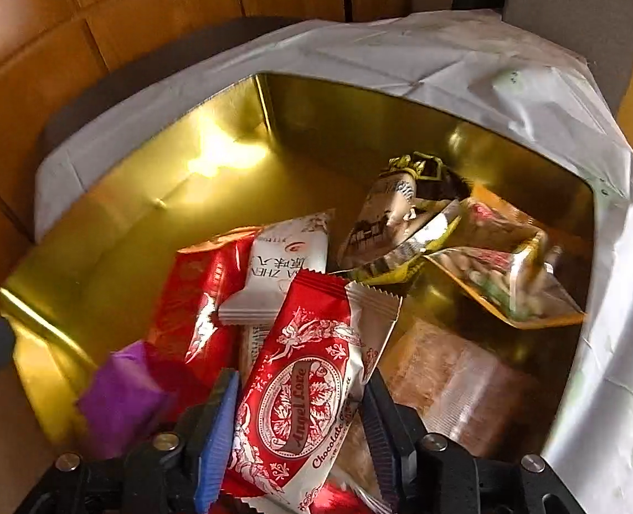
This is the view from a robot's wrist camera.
> Now determine: point [170, 349] or point [107, 465], which is farther from the camera?
A) point [170, 349]
B) point [107, 465]
A) point [170, 349]
> How much distance separates the camera from point [258, 480]?
A) 8.7 cm
B) 29.2 cm
C) 53.6 cm
D) 15.9 cm
A) 8.7 cm
> Let me know the depth of point [415, 282].
A) 16.5 cm
B) 32.4 cm
A) 16.5 cm
> What's the range from the camera to point [454, 216]?
A) 2.7 cm
B) 8.7 cm
C) 4.9 cm
D) 15.6 cm
D) 15.6 cm
> Would point [314, 57] be more than 68 cm from the camera in this shot?
A) No
B) Yes
A) No
> How much distance lies between point [107, 465] and point [314, 57], point to point?
A) 45.0 cm
B) 26.5 cm
A) 45.0 cm
